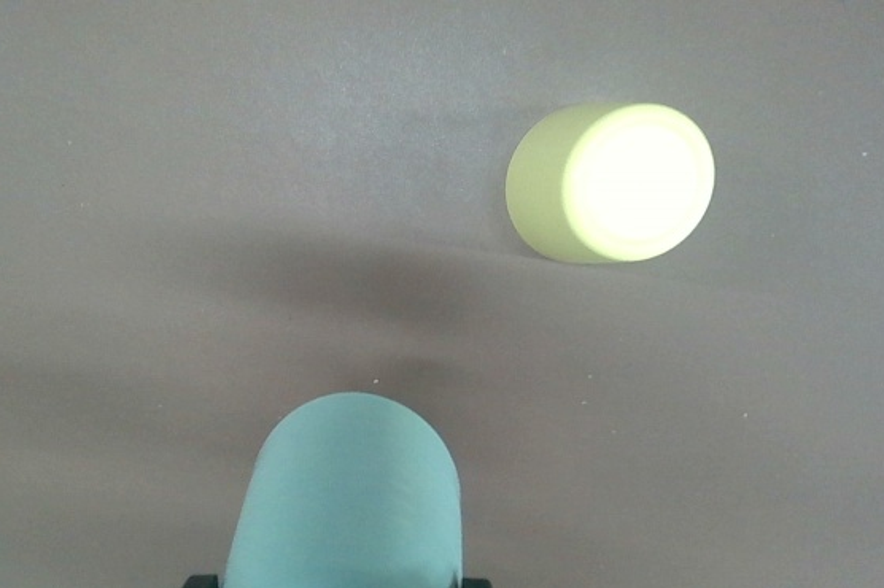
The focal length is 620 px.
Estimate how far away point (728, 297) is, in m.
0.319
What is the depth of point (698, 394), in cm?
33.4
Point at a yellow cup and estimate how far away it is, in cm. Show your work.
Position in the image: (611, 181)
Opposite edges: (609, 104), (609, 261)
Size in pixels = 261 - 104 = 157 px
Physical size: about 5.8 cm
Distance from the camera = focal length * physical size / size in pixels = 620 * 5.8 / 157 = 22.9 cm
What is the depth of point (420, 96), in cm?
29.7
